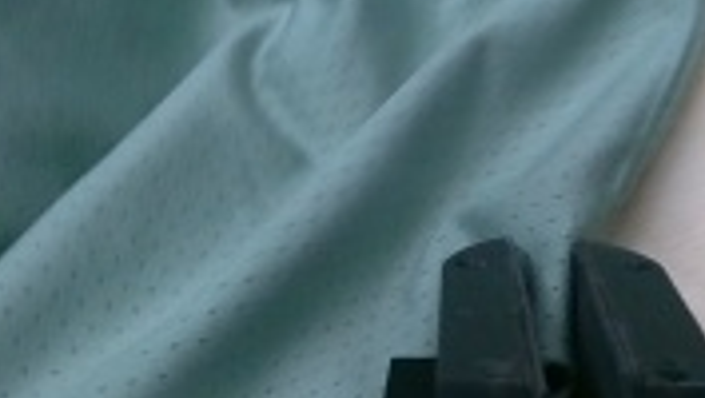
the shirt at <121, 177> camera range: 0.129m
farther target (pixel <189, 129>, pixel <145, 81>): pixel <145, 81>
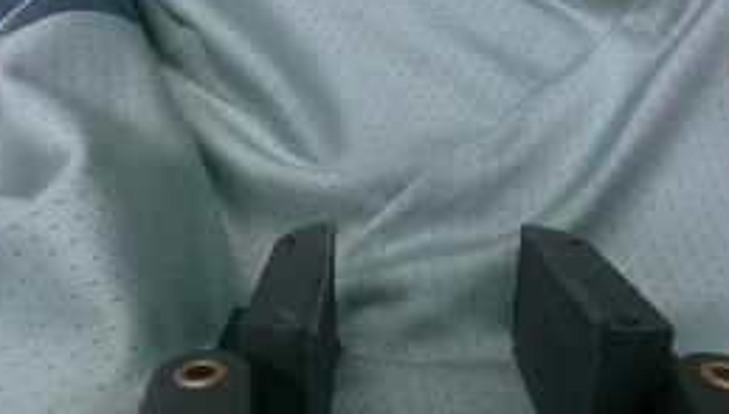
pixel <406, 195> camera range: 0.107m
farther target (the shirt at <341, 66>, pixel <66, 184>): the shirt at <341, 66>
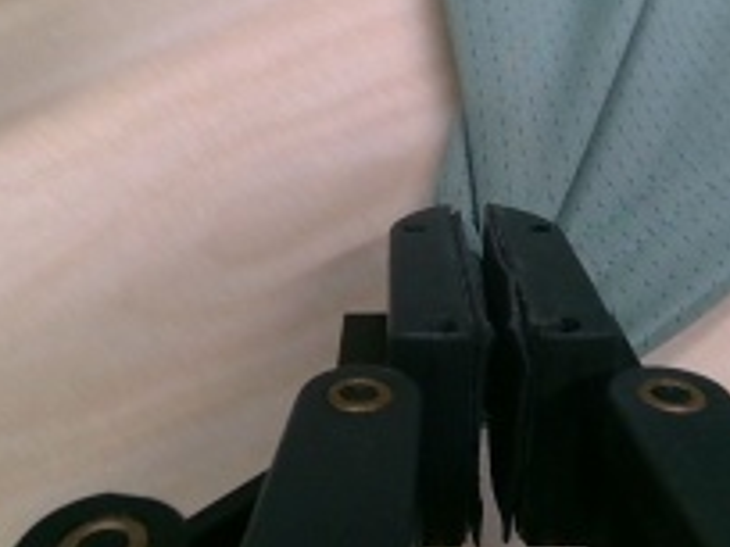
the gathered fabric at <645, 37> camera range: 0.162m
